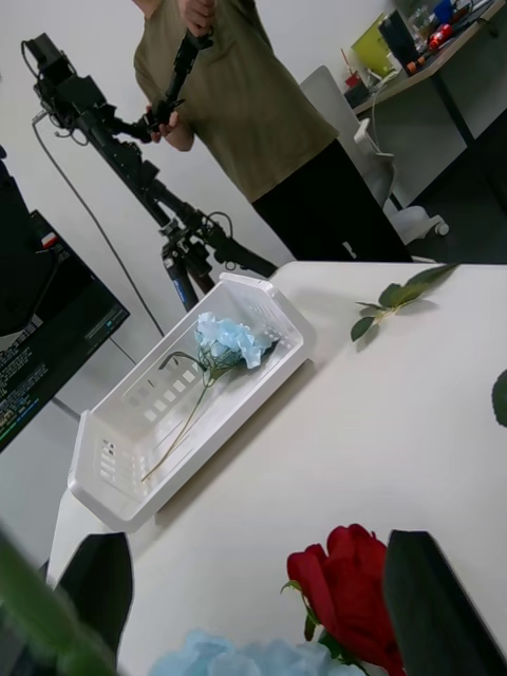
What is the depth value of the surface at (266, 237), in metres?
2.26 m or so.
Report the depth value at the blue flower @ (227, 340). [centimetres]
62 cm.
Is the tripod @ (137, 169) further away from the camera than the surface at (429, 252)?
No.
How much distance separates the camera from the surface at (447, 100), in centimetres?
About 160 cm.
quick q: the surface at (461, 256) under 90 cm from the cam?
No.
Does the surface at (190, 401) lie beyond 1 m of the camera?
No.
